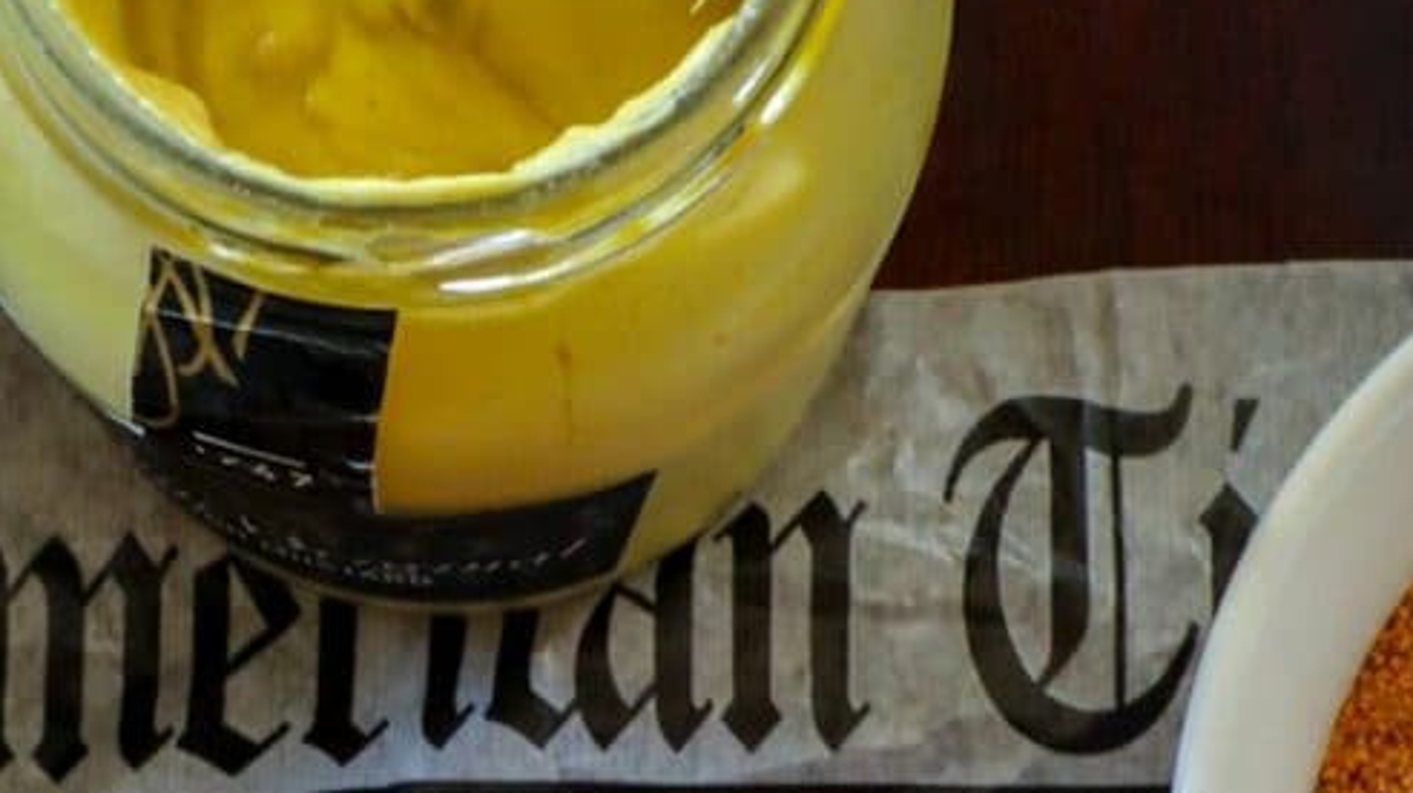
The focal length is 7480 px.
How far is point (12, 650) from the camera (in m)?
0.511
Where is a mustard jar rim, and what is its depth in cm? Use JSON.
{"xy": [572, 168], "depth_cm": 45.1}
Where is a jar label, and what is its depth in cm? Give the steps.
Position in the image: (320, 449)
Edge pixels: (139, 337), (578, 590)
Span in pixels = sqrt((578 - 139)^2 + (590 - 337)^2) = 507 px
Actual span ≈ 3.2 cm
Distance = focal length * actual span / span in pixels = 7480 * 3.2 / 507 = 47.2 cm
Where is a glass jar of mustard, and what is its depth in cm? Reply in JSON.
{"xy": [369, 124], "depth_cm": 47.3}
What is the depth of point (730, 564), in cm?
51.0
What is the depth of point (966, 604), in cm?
51.0
